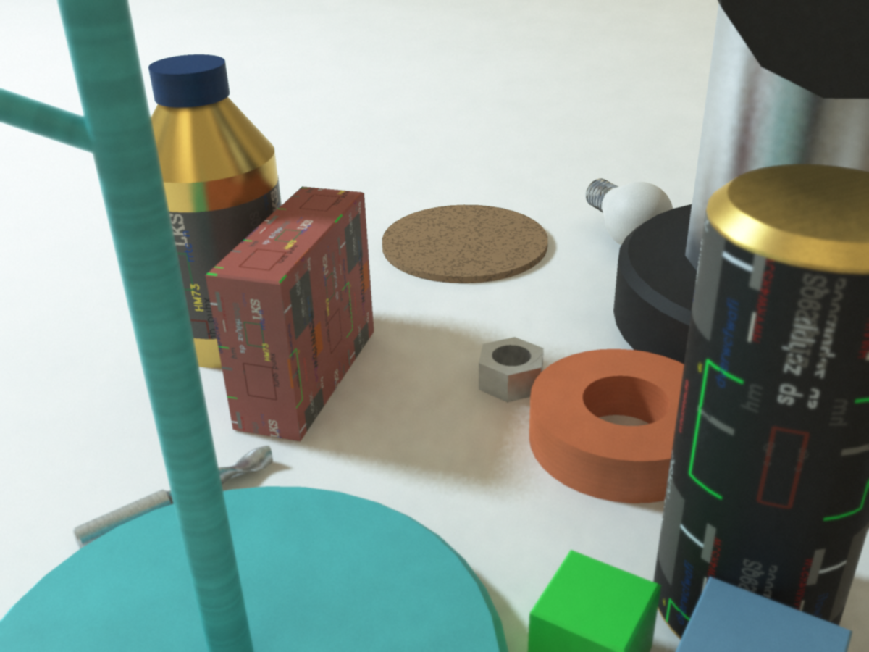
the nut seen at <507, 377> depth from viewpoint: 36 centimeters.
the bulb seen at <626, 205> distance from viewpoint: 46 centimeters.
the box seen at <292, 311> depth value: 32 centimeters.
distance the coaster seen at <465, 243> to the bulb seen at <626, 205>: 9 centimeters.
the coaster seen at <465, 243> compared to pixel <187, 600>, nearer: Pixel <187, 600>.
